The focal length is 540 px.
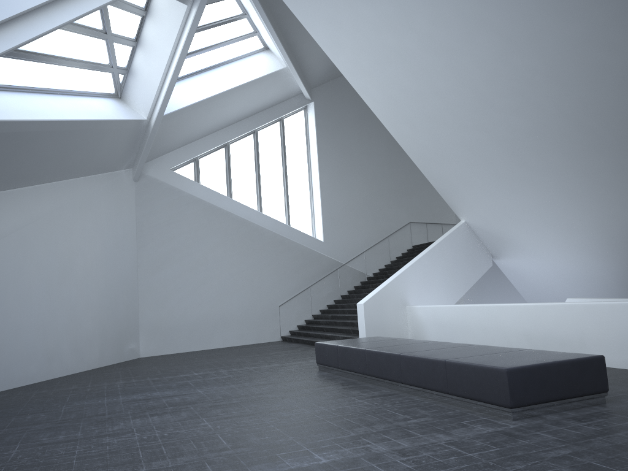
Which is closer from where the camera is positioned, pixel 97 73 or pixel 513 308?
pixel 513 308

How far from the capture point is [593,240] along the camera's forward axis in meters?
13.6

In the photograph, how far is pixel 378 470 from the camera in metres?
4.58

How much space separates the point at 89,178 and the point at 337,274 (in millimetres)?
10532

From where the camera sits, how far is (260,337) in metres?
19.6

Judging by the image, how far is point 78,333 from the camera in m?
13.9

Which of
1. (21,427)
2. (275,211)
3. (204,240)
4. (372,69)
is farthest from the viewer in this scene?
(275,211)

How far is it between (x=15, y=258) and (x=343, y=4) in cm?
909

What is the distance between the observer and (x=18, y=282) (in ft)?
39.2

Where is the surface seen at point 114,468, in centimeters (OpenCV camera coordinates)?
(-189, 221, 515)

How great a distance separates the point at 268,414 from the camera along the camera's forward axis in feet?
23.5

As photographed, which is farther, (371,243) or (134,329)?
(371,243)

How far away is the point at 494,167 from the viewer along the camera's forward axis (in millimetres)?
13687

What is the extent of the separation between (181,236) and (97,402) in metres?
9.68

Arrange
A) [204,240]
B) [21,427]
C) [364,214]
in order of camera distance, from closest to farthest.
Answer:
1. [21,427]
2. [204,240]
3. [364,214]

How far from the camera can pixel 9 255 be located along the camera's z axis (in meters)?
11.8

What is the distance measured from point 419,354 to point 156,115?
11118 mm

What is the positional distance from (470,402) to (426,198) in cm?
2015

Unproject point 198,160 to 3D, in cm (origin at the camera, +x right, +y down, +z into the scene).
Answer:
(-415, -268, 1954)

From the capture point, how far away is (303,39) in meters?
18.9

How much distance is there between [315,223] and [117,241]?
857 cm

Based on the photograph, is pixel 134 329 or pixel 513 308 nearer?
pixel 513 308

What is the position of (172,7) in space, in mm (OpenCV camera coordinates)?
(-3568, -5726, 13668)
